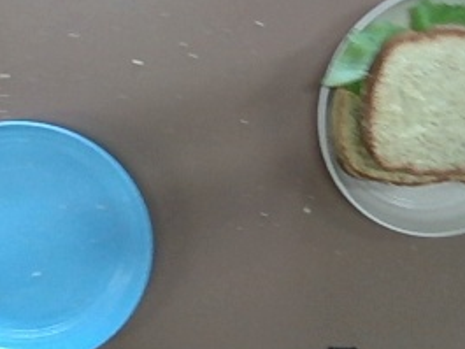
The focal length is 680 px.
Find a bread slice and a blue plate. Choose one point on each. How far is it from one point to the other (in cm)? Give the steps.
Bread slice: pixel (455, 93), depth ≈ 47.7 cm
Blue plate: pixel (18, 234), depth ≈ 52.7 cm
Offset across the image ≈ 33.6 cm
Depth offset = 52.7 - 47.7 = 5.0 cm
Distance = √(offset across the image² + depth offset²) = √(33.6² + 5.0²) = 34.0 cm
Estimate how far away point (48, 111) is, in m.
0.52
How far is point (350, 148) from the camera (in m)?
0.52
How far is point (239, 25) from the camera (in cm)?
52.1
